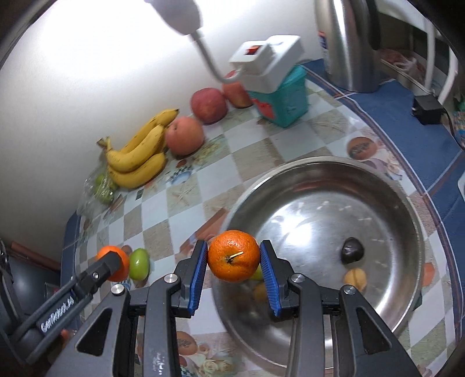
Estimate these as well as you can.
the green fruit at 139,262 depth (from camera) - 24.1 cm
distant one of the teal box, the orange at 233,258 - The teal box
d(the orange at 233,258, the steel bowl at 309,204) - 13.4 cm
